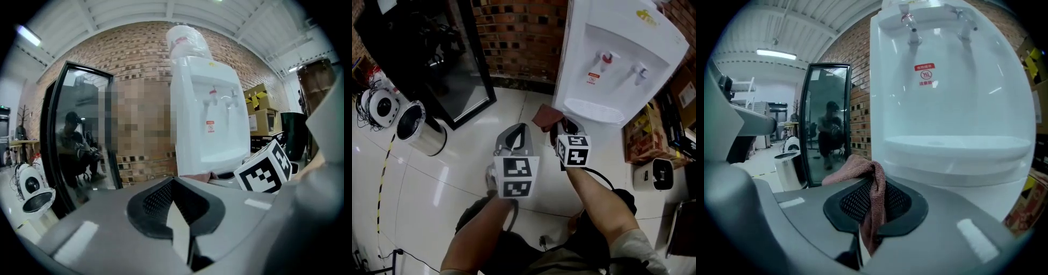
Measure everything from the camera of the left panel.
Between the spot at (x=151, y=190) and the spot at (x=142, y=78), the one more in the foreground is the spot at (x=151, y=190).
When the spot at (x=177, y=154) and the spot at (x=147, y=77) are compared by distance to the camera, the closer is the spot at (x=177, y=154).
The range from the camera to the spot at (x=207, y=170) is 24cm.
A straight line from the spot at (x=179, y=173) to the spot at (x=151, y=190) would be 44cm long.
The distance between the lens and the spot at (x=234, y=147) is 29cm.
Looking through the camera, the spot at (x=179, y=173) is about 47cm away.
